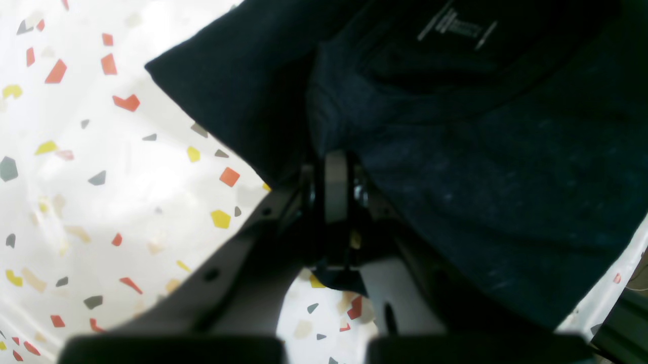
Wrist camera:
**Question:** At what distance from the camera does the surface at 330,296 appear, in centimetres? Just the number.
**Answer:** 17.2

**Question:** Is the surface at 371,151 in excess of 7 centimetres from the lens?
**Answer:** yes

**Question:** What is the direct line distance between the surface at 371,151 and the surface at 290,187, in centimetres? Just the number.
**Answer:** 6.3

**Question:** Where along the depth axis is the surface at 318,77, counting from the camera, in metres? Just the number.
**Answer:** 0.133

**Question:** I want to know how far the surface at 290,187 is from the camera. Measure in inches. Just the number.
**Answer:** 3.9

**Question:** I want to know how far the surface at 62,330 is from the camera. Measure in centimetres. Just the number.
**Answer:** 15.6

